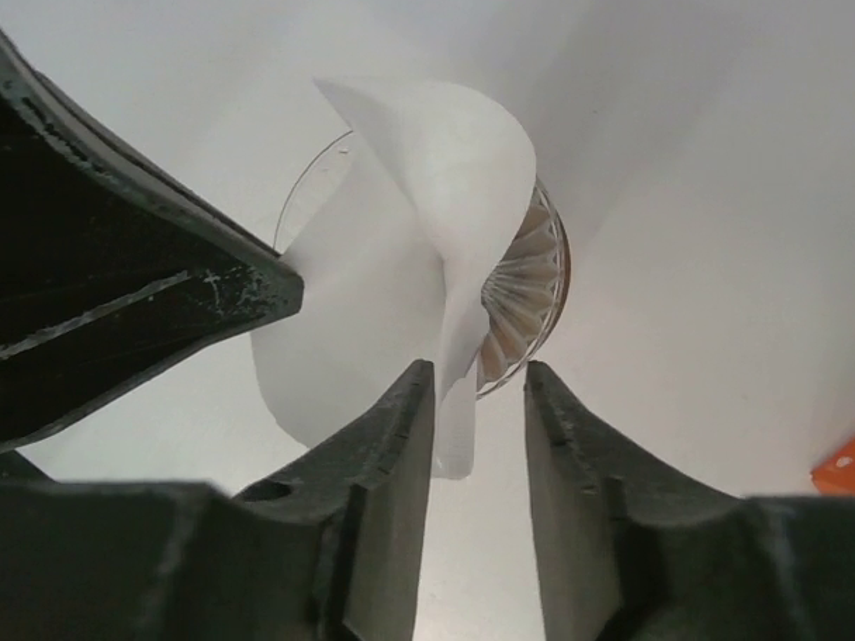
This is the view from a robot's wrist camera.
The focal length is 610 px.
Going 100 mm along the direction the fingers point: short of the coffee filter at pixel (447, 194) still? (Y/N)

N

